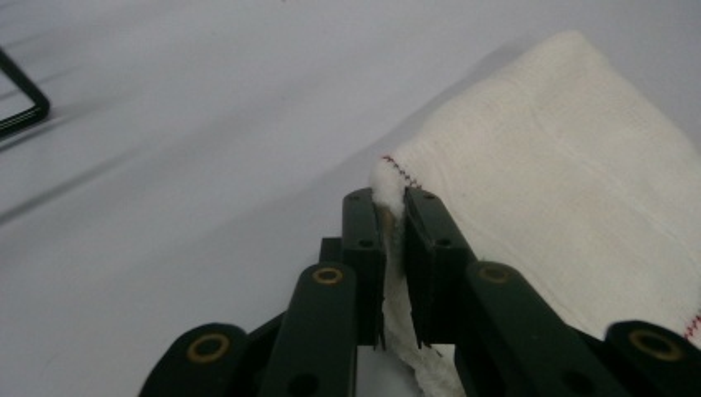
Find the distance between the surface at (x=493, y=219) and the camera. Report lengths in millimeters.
116

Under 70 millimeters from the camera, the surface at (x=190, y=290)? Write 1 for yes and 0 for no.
0

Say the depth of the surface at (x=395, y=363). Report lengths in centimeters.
9.0

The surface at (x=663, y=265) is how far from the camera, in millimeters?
121

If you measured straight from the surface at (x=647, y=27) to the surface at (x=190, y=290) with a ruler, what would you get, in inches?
10.3

